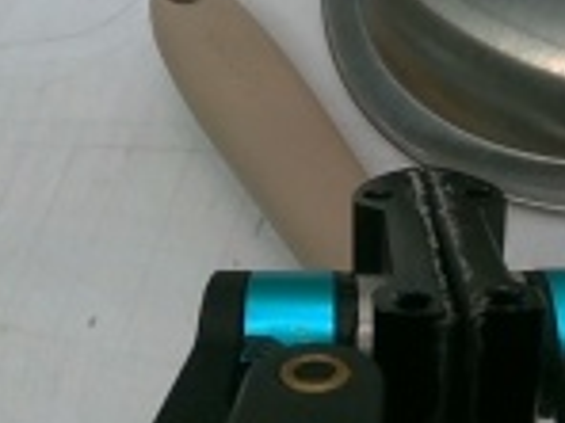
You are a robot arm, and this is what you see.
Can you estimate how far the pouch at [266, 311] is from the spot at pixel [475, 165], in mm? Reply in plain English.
I'd need a view that shows the pouch, and this one doesn't.
